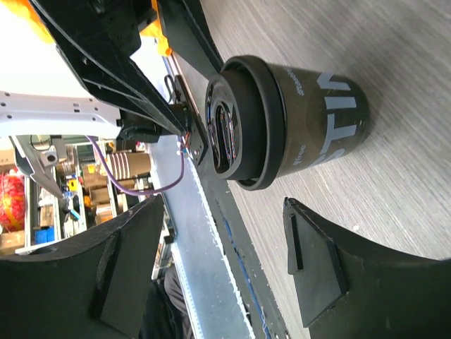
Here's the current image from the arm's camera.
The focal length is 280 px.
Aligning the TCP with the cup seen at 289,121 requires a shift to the right.
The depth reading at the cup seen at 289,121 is 6 inches.
